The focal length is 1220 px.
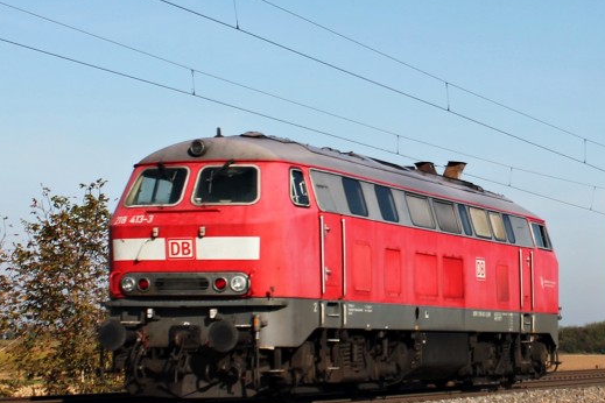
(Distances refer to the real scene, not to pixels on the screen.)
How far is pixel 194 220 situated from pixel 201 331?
1879mm

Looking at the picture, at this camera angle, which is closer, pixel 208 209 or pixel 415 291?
pixel 208 209

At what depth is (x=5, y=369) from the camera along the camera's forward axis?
28492mm

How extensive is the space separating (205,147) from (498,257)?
9.19 metres

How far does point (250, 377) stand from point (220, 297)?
1318 mm

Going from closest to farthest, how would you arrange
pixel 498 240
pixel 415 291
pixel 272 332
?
pixel 272 332
pixel 415 291
pixel 498 240

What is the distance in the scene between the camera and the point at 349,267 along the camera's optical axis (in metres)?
20.7

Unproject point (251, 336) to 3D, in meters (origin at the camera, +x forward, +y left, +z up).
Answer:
(18.70, 0.75, -2.03)

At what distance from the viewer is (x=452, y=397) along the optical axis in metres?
23.2

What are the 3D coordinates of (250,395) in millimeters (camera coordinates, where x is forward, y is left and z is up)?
(19981, 821, -3115)

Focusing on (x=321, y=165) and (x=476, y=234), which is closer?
(x=321, y=165)

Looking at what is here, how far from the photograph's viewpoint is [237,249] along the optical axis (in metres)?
19.0

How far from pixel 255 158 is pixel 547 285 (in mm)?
13102

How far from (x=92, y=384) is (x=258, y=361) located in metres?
12.1

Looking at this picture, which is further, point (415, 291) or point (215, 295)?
point (415, 291)

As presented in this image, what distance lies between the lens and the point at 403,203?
23.1m

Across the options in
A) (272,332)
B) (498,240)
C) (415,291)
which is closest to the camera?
(272,332)

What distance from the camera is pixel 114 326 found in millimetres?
18956

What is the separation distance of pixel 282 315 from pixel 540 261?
12584mm

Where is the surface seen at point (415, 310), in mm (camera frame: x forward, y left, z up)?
(22970, -2123, -2053)

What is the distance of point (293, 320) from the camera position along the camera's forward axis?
62.3ft

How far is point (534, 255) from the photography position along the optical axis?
1157 inches

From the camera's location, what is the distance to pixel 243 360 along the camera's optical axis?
1898 cm
